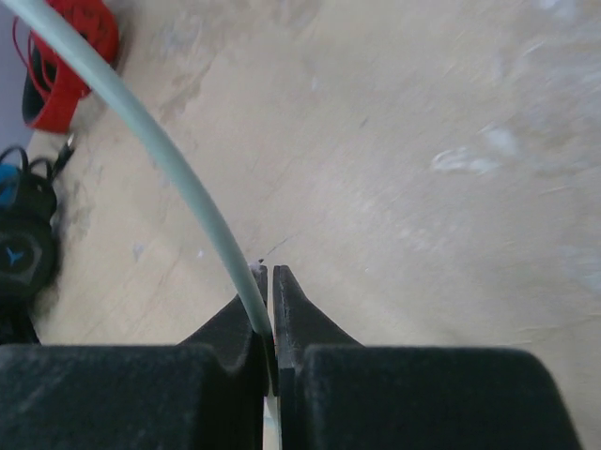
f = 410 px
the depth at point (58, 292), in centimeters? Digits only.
43.2
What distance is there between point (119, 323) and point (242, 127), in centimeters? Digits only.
20.9
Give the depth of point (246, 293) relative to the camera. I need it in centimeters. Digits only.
9.6
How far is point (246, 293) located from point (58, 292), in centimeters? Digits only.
42.6
